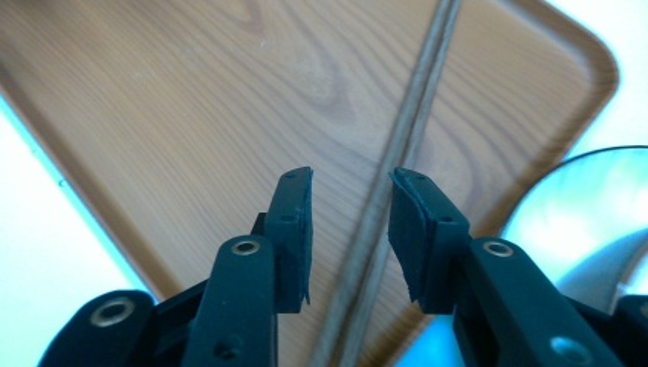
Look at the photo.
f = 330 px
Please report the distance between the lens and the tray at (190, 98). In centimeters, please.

The camera is 17 cm from the tray at (190, 98).

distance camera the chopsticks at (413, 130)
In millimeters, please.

Maybe 176 mm.

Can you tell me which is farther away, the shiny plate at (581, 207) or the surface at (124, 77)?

Farther: the surface at (124, 77)

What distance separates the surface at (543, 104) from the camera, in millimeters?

Looks like 187 mm.

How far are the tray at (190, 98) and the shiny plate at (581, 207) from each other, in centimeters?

My estimate is 20 cm.

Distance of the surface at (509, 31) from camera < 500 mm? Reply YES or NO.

YES

